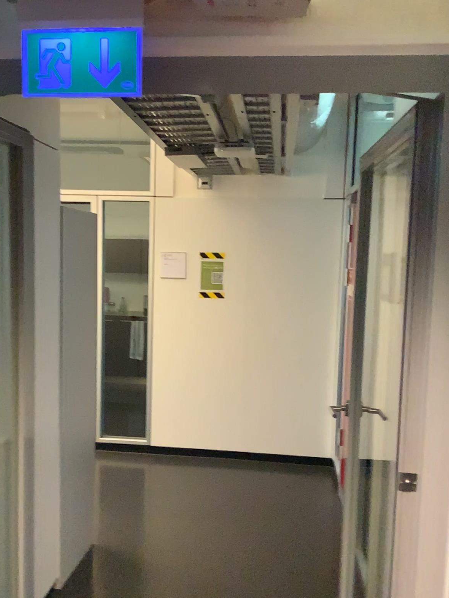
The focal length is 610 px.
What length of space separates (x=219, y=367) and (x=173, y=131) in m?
2.28

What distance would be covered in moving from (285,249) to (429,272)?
10.7 feet

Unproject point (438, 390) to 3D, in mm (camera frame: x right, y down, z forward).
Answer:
(546, 234, 1582)

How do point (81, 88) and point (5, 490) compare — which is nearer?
point (81, 88)

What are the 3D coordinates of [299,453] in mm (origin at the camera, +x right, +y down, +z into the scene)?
(603, 1241, 4903)

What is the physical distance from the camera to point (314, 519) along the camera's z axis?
12.8ft

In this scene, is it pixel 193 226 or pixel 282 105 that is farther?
pixel 193 226

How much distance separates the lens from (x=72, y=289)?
309 cm

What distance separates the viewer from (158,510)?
3.92m

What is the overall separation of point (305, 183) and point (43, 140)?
2.63m

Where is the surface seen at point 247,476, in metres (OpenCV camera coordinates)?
(0.18, 1.35, 4.63)

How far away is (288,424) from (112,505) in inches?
63.1

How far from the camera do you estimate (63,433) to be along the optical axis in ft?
10.1

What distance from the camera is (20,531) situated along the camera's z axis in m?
2.26

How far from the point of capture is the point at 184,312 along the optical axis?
4975 mm

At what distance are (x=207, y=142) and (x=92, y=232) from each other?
83cm

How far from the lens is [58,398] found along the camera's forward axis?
296cm

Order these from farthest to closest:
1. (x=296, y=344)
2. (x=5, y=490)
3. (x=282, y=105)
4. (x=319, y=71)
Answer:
(x=296, y=344) → (x=282, y=105) → (x=5, y=490) → (x=319, y=71)

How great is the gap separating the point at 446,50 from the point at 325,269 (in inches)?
133

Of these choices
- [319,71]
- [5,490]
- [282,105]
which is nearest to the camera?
[319,71]

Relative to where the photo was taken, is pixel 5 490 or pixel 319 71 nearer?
pixel 319 71

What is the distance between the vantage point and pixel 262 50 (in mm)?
1582

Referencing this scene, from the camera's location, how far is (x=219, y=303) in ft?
16.2
